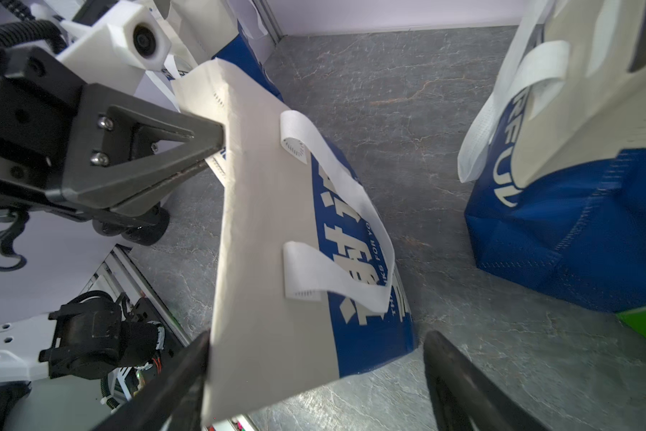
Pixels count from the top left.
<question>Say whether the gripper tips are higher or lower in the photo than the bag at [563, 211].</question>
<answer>Lower.</answer>
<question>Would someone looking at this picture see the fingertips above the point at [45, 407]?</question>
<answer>Yes.</answer>
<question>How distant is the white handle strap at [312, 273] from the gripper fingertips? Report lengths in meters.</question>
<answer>About 0.034 meters.</answer>
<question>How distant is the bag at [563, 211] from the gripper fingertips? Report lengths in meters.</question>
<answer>About 0.195 meters.</answer>
